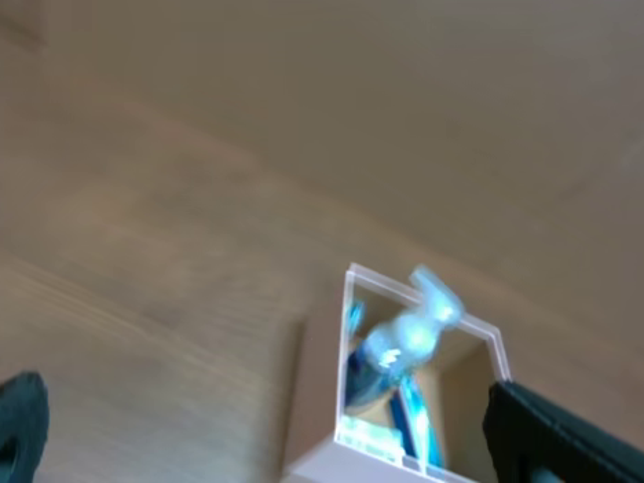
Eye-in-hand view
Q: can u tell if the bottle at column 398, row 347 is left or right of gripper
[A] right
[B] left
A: [A]
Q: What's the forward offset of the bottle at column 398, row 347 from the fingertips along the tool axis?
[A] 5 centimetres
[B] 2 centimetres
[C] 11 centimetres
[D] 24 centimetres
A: [D]
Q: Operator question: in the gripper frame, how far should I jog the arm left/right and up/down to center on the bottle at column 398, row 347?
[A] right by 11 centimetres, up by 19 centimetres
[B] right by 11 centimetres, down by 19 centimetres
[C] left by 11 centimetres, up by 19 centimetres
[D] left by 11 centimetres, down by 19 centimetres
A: [B]
